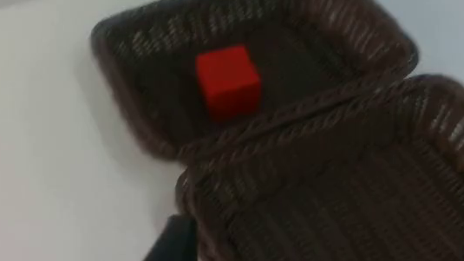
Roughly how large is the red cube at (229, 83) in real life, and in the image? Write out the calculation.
Physical size ≈ 6.8 cm
Edges: (220, 49), (238, 115)
Apparent size = √((238 − 220)² + (115 − 49)²) = 68 px
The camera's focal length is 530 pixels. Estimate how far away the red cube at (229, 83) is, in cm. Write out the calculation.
Distance = focal length × physical size ÷ apparent size = 530 × 6.8 ÷ 68 = 53.0 cm
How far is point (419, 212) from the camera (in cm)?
48.0
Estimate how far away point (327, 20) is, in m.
0.607
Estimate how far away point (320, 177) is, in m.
0.499
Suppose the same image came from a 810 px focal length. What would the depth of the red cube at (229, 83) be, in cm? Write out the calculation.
Distance = focal length × physical size ÷ apparent size = 810 × 6.8 ÷ 68 = 81.0 cm
